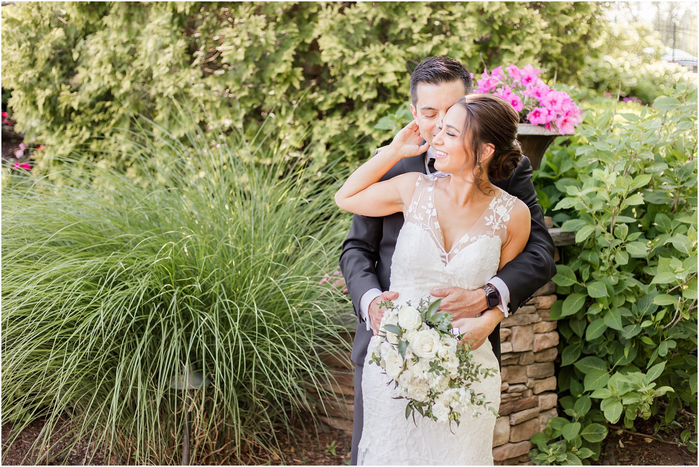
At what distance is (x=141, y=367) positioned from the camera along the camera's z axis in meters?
2.94

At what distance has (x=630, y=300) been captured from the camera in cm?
315

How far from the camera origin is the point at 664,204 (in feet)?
10.9

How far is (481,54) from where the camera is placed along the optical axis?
4.50 meters

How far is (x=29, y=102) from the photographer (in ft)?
19.3

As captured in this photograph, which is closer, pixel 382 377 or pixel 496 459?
pixel 382 377

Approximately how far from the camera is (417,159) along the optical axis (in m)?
2.22

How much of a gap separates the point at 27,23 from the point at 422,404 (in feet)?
19.7

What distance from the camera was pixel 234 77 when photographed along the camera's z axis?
16.1ft

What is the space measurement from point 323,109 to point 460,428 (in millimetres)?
3447

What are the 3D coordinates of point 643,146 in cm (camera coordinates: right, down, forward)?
(166, -49, 321)

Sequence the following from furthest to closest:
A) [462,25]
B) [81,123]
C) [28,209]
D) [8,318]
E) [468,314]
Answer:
[81,123]
[462,25]
[28,209]
[8,318]
[468,314]

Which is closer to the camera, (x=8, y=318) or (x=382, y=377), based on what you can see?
(x=382, y=377)

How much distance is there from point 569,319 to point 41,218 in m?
3.33

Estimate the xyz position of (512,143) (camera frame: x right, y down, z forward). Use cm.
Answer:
(55, -30, 192)

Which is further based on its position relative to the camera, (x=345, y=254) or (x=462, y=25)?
(x=462, y=25)

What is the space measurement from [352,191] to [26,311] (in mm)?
1992

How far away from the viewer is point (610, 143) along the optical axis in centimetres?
323

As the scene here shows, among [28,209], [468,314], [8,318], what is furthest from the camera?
[28,209]

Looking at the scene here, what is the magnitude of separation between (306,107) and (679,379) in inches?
135

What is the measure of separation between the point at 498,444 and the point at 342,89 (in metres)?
2.96

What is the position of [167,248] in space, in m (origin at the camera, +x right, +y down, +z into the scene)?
(-1.05, 0.09, 3.27)

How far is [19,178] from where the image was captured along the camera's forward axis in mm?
5020
